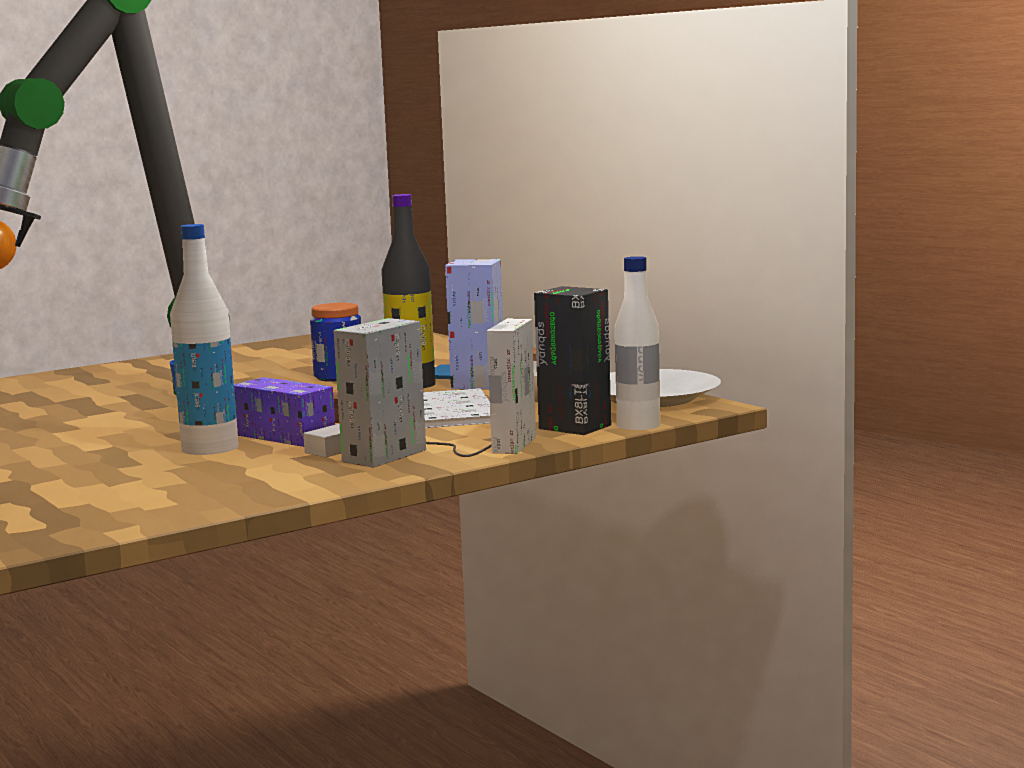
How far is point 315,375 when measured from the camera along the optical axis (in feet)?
8.16

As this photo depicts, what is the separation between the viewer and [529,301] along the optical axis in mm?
2887

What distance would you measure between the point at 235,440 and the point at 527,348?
41.4cm

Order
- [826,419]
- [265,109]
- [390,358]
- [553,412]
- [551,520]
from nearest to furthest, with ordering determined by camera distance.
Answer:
[390,358]
[553,412]
[826,419]
[551,520]
[265,109]

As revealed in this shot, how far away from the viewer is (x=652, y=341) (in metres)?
2.05

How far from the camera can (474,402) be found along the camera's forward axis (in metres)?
2.23

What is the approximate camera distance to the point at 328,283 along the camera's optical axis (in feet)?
21.71

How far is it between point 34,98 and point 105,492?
2.144 ft

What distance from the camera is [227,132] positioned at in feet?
20.14

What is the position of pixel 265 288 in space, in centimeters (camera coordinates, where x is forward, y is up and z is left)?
(636.7, 39.9, 102.9)

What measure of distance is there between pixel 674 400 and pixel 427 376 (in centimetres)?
42.5

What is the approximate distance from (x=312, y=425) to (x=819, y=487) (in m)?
0.79

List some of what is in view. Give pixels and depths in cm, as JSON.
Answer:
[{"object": "box", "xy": [511, 385], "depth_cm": 194.6}]

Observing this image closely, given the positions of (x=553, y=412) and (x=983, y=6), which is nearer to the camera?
(x=553, y=412)

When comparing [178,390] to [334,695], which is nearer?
[178,390]

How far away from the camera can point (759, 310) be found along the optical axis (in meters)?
2.37

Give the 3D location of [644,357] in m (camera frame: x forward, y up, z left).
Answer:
(2.050, 0.036, -0.178)

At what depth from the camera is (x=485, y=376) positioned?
2364mm
